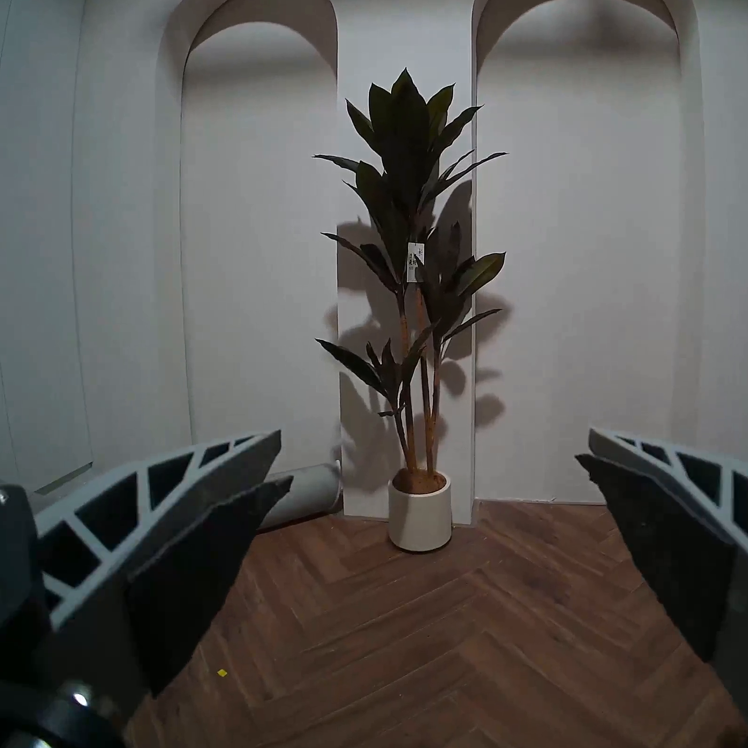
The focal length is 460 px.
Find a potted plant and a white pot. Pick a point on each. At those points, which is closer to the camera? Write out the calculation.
Potted plant: at (407, 129), depth ≈ 129.2 cm
White pot: at (420, 519), depth ≈ 148.5 cm
Comparison: 129.2 < 148.5
Answer: potted plant
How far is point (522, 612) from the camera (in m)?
1.202
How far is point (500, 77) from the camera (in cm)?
172.4
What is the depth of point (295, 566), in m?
1.405
